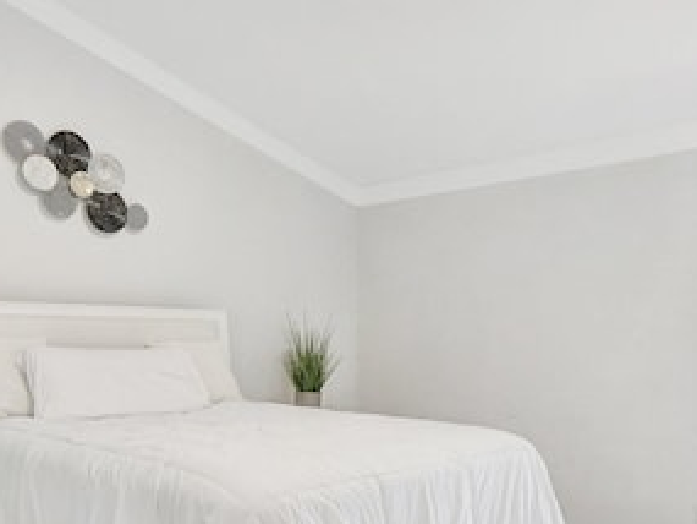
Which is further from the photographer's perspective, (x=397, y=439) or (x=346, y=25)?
(x=346, y=25)

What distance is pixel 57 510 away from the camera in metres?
2.00

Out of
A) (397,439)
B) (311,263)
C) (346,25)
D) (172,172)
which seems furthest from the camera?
(311,263)

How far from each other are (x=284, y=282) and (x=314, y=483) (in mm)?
2911

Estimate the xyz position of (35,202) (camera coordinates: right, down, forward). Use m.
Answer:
(-1.46, -0.27, 3.40)

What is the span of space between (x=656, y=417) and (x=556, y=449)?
55cm

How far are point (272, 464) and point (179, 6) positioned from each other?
2.36 metres

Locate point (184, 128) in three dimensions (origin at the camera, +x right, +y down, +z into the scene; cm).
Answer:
(-91, -71, 410)

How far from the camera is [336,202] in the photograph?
4.95m

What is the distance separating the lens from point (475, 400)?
4259 millimetres

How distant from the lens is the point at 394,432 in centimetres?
246

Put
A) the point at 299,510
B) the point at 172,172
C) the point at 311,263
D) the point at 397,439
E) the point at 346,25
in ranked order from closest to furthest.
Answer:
1. the point at 299,510
2. the point at 397,439
3. the point at 346,25
4. the point at 172,172
5. the point at 311,263

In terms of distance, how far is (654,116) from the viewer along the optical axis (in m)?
3.63

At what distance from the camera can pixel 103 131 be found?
146 inches

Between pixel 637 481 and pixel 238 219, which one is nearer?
pixel 637 481

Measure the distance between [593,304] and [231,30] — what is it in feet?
7.30

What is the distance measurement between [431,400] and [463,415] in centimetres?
25

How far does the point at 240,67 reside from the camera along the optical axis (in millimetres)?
3835

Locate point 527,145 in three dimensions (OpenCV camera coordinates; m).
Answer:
(0.93, -0.59, 4.07)

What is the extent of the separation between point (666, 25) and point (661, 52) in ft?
0.60

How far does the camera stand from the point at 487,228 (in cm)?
432

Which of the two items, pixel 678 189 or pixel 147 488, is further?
pixel 678 189

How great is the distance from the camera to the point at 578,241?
3937mm
